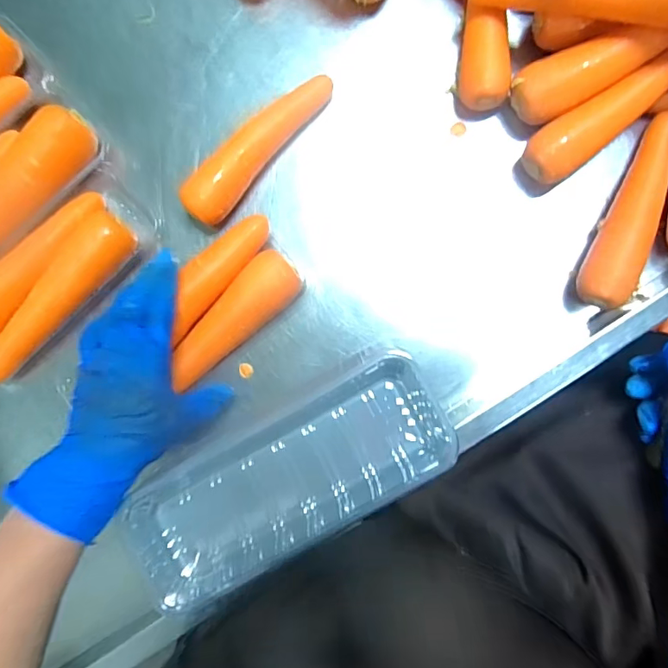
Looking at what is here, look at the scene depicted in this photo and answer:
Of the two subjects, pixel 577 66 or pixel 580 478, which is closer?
pixel 577 66

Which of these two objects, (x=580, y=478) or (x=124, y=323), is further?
(x=580, y=478)

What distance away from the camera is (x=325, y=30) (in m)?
0.450

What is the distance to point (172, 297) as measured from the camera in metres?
0.396

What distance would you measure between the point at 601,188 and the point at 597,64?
111 mm

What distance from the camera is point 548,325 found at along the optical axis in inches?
18.66

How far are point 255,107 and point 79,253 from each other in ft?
0.678

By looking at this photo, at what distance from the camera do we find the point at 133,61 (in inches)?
18.32

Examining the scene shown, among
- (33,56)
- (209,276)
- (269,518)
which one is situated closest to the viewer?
(269,518)

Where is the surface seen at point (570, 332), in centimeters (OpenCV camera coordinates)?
(23.4, -0.2, 46.4)

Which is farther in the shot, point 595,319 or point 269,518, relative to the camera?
point 595,319

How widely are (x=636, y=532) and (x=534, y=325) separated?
0.651ft

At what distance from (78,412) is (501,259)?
40.0 cm

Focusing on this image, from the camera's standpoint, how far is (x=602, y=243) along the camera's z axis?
1.335 feet

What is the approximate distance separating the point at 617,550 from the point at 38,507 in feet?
1.450

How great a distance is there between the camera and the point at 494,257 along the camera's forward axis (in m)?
0.485

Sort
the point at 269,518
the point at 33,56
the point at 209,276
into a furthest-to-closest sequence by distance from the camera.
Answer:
the point at 33,56, the point at 209,276, the point at 269,518

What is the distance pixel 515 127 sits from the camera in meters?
0.440

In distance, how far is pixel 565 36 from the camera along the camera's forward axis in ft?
1.317

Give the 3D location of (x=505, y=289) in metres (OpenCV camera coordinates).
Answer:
(0.177, -0.047, 0.486)

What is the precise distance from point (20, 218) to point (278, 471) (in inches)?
12.70

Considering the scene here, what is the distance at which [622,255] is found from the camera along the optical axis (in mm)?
399

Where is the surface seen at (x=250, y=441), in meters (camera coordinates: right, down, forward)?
(-0.062, 0.080, 0.375)
